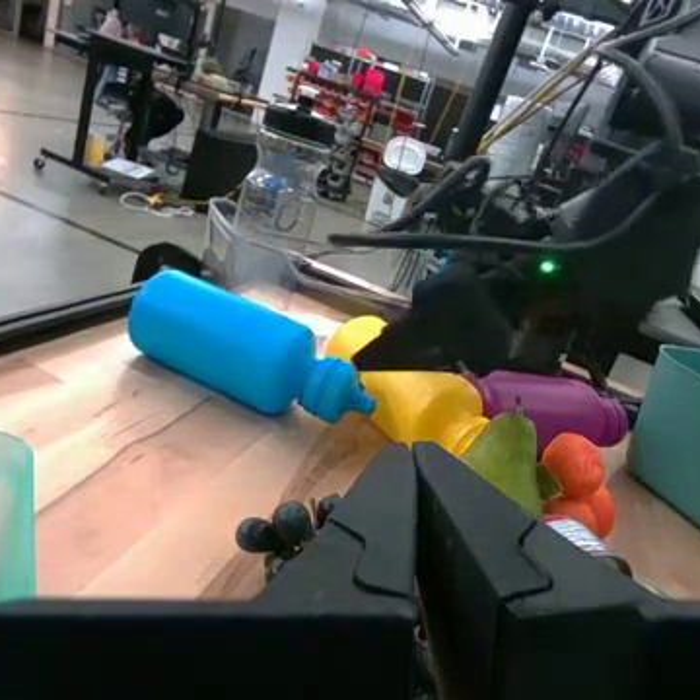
Suppose two copies of the blue bottle at (205, 331) slid sideways at the same speed in opposite directions. Which way, left or right, is the one that exits the photo first going?
Answer: left
If the image were flipped vertically, which would be further left, the blue bottle at (205, 331) or the yellow bottle at (430, 407)?
Answer: the blue bottle
Should a hand pushing the yellow bottle at (430, 407) toward the gripper rest on its left side, camera's view?
Answer: no
